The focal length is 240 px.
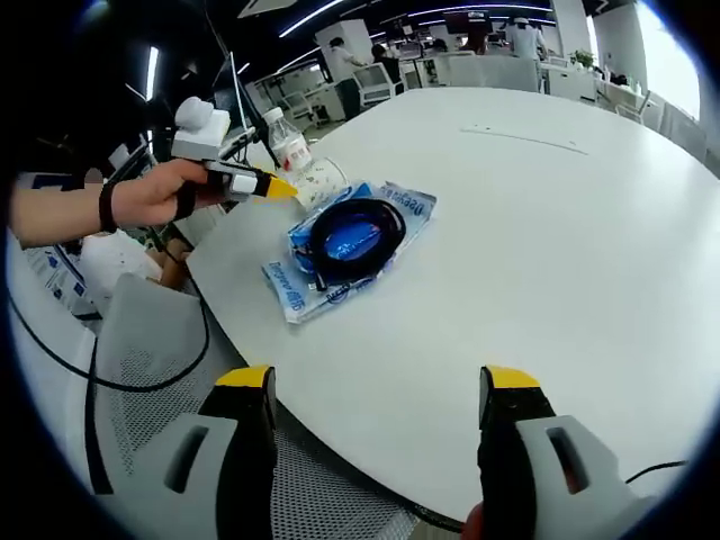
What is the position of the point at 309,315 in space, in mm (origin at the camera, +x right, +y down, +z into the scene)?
(-63, 54, 233)

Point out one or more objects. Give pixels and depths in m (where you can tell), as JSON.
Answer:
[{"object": "cup", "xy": [320, 180], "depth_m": 0.338}, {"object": "packet", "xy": [349, 248], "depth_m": 0.268}, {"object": "table", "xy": [585, 236]}, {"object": "bottle", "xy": [287, 143], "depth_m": 0.336}]

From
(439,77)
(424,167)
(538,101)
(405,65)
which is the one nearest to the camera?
(424,167)

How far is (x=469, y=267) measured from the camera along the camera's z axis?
8.74 inches

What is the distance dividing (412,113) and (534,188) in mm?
517

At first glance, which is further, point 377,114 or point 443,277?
point 377,114

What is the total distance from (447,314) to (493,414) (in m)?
0.14

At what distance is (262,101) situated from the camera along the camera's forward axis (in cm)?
393.0

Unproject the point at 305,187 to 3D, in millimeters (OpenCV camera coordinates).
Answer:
(-101, -115, 339)

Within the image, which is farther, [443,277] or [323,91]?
[323,91]

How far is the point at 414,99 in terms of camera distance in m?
0.76

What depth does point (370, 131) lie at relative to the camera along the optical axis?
58.6cm

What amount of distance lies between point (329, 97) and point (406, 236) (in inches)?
171.70

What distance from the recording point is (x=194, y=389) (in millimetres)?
192

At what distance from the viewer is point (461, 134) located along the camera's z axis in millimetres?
431

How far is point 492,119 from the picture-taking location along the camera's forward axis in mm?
455

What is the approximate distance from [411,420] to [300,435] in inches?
3.85

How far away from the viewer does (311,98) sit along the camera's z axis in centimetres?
358.2
